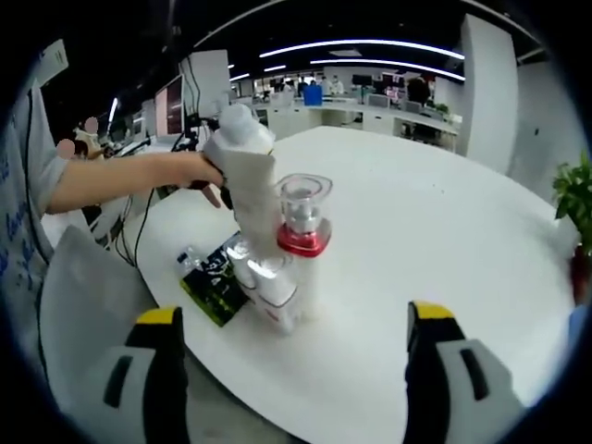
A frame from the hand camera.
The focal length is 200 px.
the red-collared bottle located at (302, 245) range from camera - 13.9cm
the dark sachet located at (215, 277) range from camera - 26.5cm
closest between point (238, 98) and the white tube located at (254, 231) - The white tube located at (254, 231)
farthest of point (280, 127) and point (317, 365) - Point (280, 127)
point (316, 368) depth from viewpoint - 16.0cm
